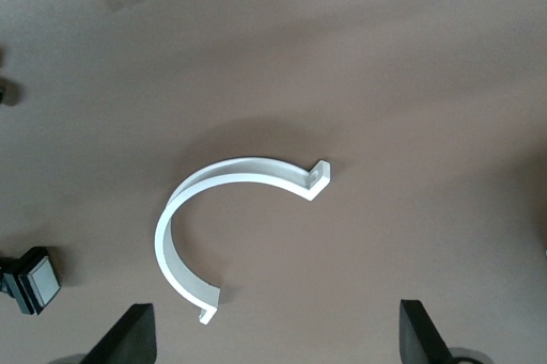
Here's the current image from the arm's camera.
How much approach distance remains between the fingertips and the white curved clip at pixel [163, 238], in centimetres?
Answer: 17.8 centimetres
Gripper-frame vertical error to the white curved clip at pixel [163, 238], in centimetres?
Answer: down 2.5 centimetres
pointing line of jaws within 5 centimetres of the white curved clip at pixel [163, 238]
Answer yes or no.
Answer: no
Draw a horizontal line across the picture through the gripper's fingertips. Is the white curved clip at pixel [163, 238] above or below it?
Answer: above
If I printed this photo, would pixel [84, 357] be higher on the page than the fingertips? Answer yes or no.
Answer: no
